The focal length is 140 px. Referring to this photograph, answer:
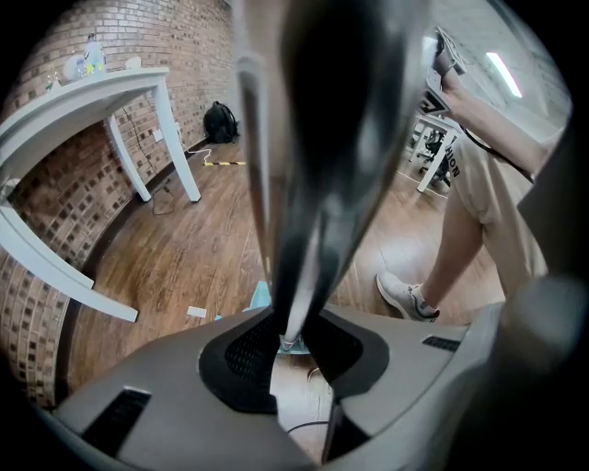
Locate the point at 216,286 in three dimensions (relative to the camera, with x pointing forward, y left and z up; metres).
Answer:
(0.489, 0.293, -0.213)

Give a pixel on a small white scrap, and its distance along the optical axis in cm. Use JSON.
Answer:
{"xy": [197, 313], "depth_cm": 41.5}

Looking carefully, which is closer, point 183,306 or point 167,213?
point 183,306

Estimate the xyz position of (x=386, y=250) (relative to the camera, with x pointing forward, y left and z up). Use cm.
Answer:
(65.7, -50.4, -9.8)

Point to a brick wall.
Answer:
(55, 212)

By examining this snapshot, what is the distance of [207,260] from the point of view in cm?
55.1

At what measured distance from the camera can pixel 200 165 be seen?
3.643ft

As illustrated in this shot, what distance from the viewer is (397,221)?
0.815 m

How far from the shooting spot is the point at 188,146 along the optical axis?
1162 mm

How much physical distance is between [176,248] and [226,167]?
2.671 ft

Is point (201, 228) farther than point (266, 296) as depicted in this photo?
Yes

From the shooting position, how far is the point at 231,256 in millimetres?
577

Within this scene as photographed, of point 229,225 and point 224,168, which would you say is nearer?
point 229,225

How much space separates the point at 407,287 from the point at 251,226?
2.536 feet

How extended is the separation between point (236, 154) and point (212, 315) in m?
1.432

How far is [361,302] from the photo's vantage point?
1.618ft

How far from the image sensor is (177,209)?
0.732 m

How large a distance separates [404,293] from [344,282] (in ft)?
0.875

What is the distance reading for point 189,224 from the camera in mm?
665
